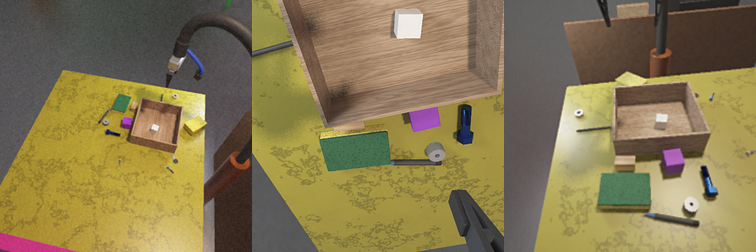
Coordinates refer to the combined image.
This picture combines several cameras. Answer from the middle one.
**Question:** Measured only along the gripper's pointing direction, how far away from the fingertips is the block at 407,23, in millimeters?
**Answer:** Something like 250 mm.

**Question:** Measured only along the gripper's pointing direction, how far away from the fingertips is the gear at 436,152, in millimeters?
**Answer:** Something like 270 mm.

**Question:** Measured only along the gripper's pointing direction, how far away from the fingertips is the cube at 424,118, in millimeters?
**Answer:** Something like 245 mm.

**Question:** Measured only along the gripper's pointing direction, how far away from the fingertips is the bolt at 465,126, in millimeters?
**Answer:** Something like 270 mm.

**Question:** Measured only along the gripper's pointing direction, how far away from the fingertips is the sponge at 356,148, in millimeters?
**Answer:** Something like 261 mm.

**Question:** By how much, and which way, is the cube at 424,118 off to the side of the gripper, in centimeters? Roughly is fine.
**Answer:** 10 cm to the right, more or less.

